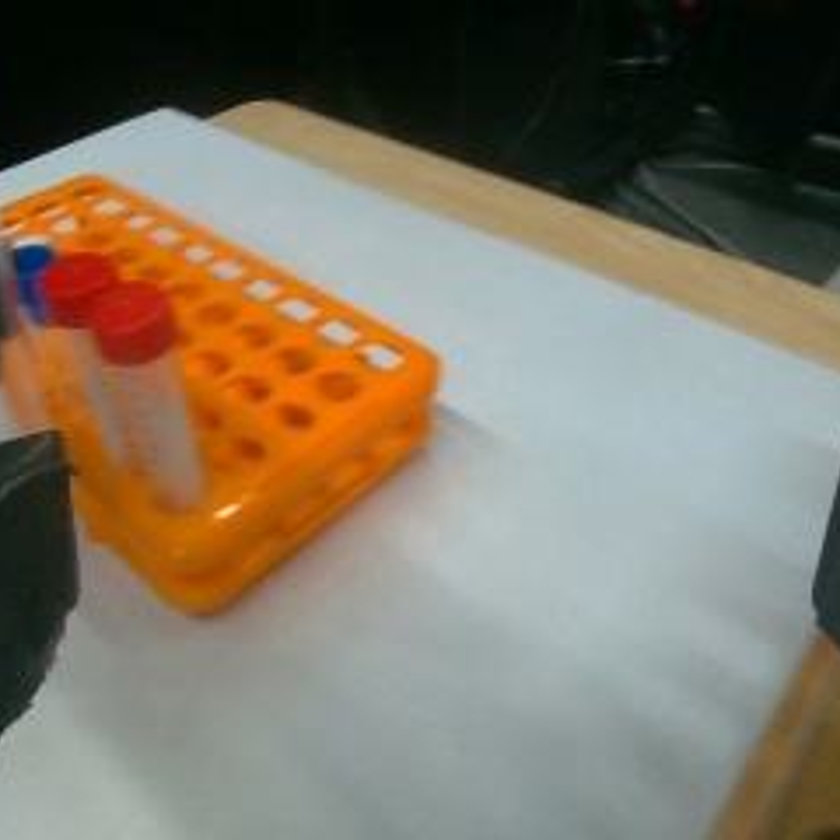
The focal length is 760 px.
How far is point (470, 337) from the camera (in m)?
0.365
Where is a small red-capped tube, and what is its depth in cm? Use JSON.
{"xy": [134, 323], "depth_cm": 17.7}
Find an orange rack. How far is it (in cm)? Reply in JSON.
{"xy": [309, 379], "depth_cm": 27.1}
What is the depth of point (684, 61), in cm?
177.5
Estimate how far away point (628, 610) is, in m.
0.253
